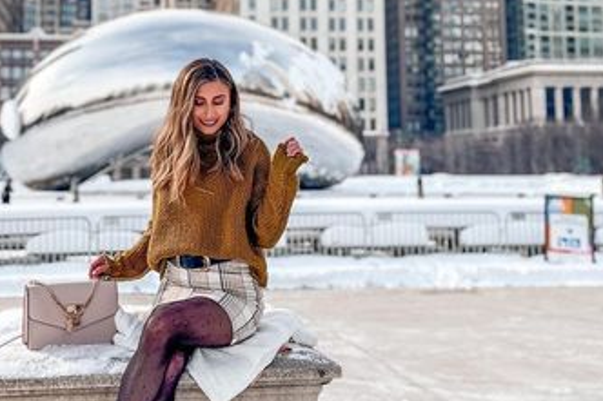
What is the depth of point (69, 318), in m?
2.941
